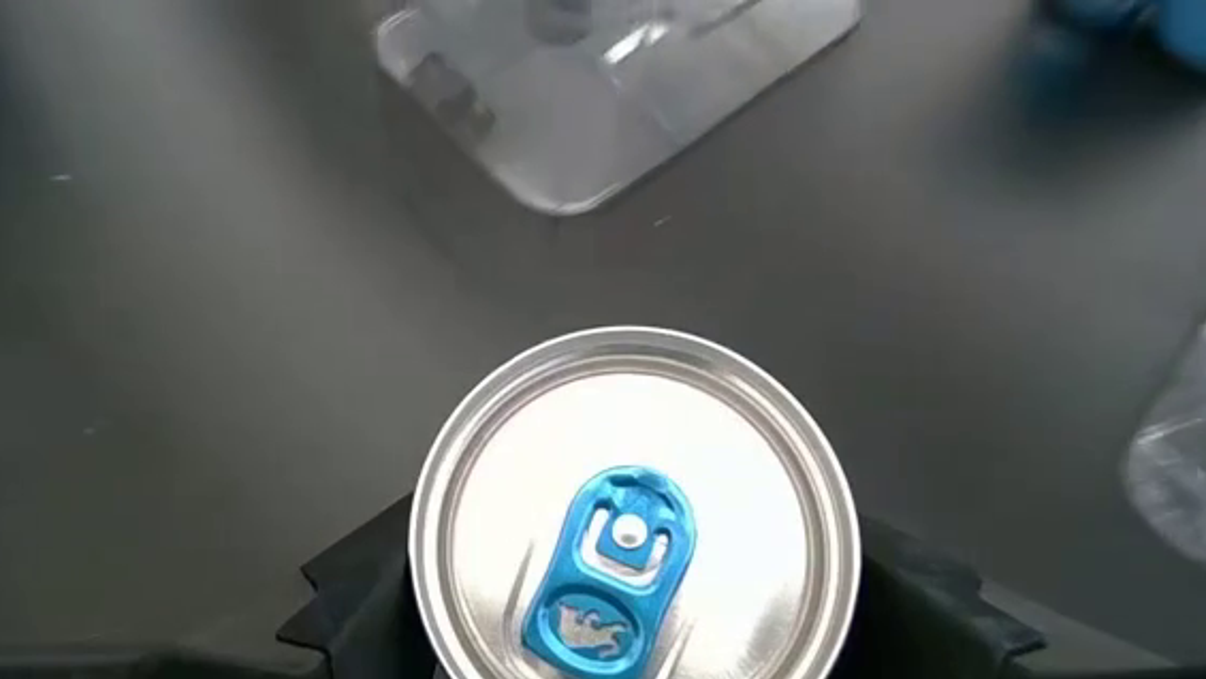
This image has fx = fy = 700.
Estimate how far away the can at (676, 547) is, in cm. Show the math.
Physical size: about 5.3 cm
Edges: (410, 547), (859, 547)
Size in pixels = 859 - 410 = 449 px
Depth = focal length * physical size / size in pixels = 700 * 5.3 / 449 = 8.3 cm
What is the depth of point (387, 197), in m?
0.297
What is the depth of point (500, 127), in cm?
31.6
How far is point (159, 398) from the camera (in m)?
0.255
